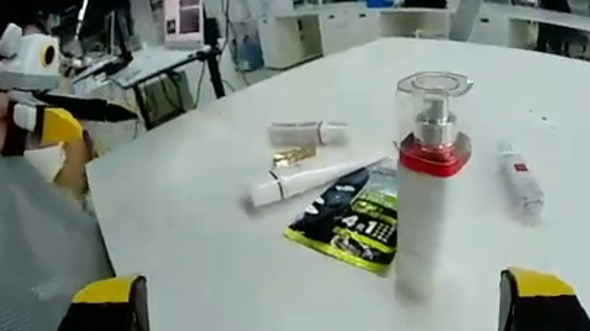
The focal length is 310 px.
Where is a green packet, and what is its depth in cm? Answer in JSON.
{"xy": [348, 225], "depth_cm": 30.2}
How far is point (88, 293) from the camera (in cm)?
7.2
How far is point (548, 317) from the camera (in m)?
0.060
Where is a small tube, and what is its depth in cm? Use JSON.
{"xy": [284, 133], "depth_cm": 47.9}
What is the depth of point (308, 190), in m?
0.372
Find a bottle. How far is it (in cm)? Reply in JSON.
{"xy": [433, 142], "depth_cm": 16.4}
